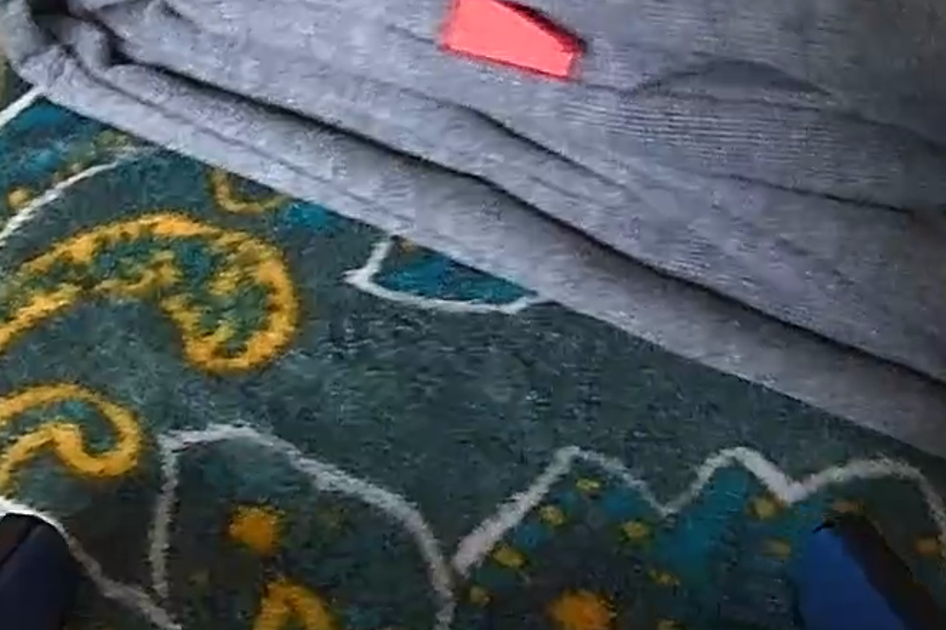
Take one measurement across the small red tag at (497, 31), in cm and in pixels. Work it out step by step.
True span ≈ 2.1 cm
Opposite edges: (443, 17), (583, 53)
Span in pixels = √((583 − 443)² + (53 − 17)²) = 145 px
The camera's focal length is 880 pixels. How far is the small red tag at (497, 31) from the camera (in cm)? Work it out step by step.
Depth = focal length × true span ÷ span in pixels = 880 × 2.1 ÷ 145 = 12.7 cm
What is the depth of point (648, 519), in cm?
11.3
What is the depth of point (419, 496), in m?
0.118
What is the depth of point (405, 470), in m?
0.120
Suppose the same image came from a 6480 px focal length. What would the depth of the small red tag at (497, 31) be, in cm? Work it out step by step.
Depth = focal length × true span ÷ span in pixels = 6480 × 2.1 ÷ 145 = 93.8 cm
